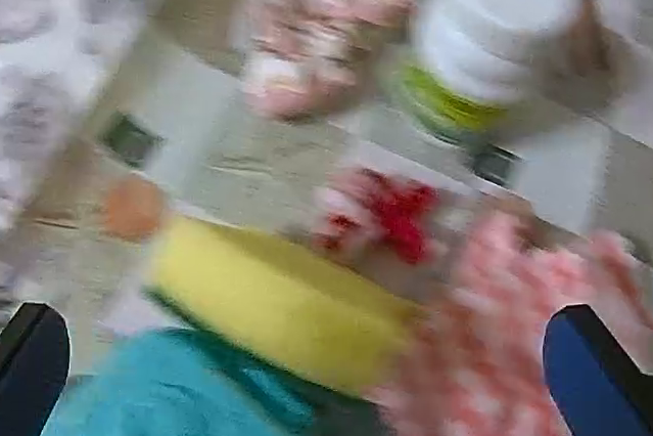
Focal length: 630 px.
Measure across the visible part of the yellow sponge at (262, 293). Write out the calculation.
Physical size ≈ 7.5 cm
Opposite edges: (161, 244), (394, 358)
Size in pixels = √((394 - 161)² + (358 - 244)²) = 259 px
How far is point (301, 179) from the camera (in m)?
0.288
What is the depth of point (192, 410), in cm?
16.3
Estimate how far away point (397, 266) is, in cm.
27.0
